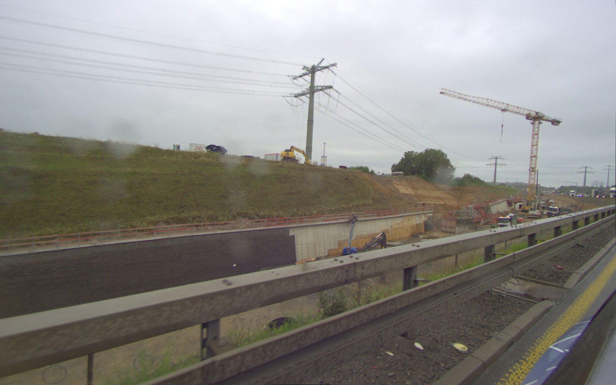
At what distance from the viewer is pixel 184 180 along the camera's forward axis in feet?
159

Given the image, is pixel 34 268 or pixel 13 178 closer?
pixel 34 268

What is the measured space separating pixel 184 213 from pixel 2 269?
18.2 meters

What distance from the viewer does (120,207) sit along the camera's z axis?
39304mm

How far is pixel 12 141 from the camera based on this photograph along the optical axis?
44.6m

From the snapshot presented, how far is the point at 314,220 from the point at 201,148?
36.9 m

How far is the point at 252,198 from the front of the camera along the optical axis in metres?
51.6

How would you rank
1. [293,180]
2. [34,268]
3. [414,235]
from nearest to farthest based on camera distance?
[34,268] → [293,180] → [414,235]

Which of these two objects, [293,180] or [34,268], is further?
[293,180]

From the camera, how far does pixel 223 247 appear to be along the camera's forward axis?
40.8 m

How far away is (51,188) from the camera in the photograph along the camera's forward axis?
37826 mm

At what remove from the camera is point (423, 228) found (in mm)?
73228

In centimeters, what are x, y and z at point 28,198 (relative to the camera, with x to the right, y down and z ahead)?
(-3064, 106, 3544)

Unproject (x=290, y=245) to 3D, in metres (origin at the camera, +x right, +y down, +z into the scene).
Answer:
(-2.04, 8.14, 47.42)

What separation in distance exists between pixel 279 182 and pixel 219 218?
17.6 metres

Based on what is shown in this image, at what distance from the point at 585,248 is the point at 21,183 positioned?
48961 millimetres

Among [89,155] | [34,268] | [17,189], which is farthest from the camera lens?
[89,155]

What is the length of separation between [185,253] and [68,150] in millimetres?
26315

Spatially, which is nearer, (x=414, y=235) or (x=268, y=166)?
(x=268, y=166)

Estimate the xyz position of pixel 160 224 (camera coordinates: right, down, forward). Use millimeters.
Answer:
(-17932, 4268, 39754)

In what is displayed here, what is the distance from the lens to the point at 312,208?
56976mm

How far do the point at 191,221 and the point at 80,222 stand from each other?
474 inches

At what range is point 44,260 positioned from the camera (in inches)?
1179
